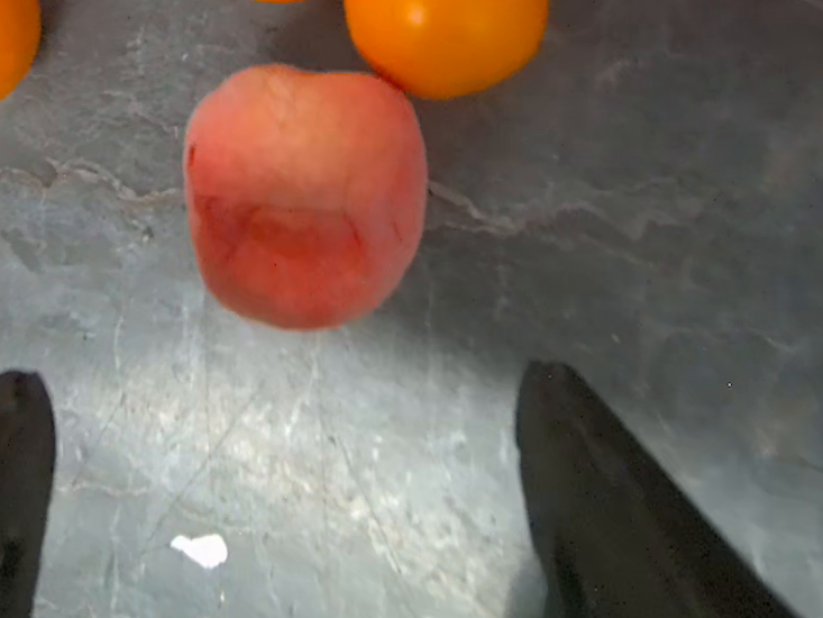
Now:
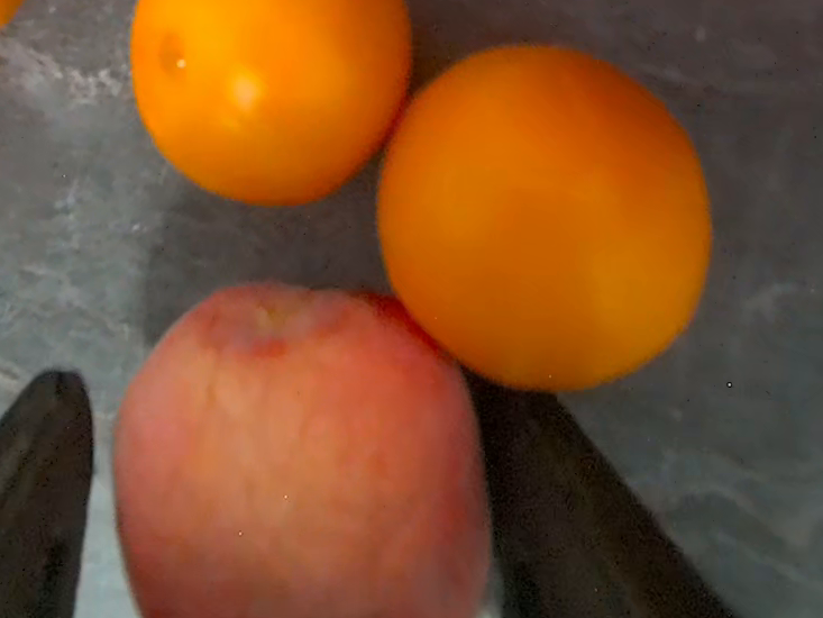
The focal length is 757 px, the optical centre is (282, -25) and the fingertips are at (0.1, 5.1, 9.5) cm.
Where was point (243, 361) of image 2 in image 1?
[285, 74]
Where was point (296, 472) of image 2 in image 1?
[310, 123]
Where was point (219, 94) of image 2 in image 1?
out of view
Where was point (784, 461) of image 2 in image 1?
[626, 181]
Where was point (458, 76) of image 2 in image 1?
out of view
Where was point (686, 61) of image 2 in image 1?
out of view
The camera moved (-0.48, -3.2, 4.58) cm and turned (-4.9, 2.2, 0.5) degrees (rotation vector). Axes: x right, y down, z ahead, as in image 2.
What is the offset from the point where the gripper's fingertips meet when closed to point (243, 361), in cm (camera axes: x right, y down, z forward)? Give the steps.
Match in image 1: (285, 74)
Lens distortion: small
Corrected for the turn = (285, 74) rotated by (4.9, -2.2, -0.5) degrees = (257, 9)
Disparity in y = 9 − 361 = -352 px
Pixels from centre = 9 − (-25) = 34 px
Depth = (focal length × move down − pixels from centre × move ahead) / disparity = (757 × (-3.2) − 34 × 4.58) / (-352) = (-2422.4 − 155.72) / (-352) = -2578.12 / (-352) = 7.3 cm
Right of the camera ≈ -0.4 cm
Down from the camera ≈ 3.5 cm
Offset = (right, down, depth) − fingertips = (-0.4, 3.5, 7.3) − (0.1, 5.1, 9.5) = (-0.5, -1.6, -2.2) cm
Would closing now pinch that exact spot? no
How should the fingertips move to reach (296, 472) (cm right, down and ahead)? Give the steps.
Match in image 1: (310, 123)
Lens distortion: small
Corrected for the turn = (310, 123) rotated by (4.9, -2.2, -0.5) degrees = (282, 57)
Disparity in y = 57 − 472 = -415 px
Pixels from centre = 57 − (-25) = 82 px
Depth = (focal length × move down − pixels from centre × move ahead) / disparity = (757 × (-3.2) − 82 × 4.58) / (-415) = (-2422.4 − 375.56) / (-415) = -2797.96 / (-415) = 6.7 cm
Right of the camera ≈ 0.1 cm
Down from the camera ≈ 4.1 cm
Offset = (right, down, depth) − fingertips = (0.1, 4.1, 6.7) − (0.1, 5.1, 9.5) = (0.0, -1.0, -2.8) cm
Would closing now pinch that exact spot? no
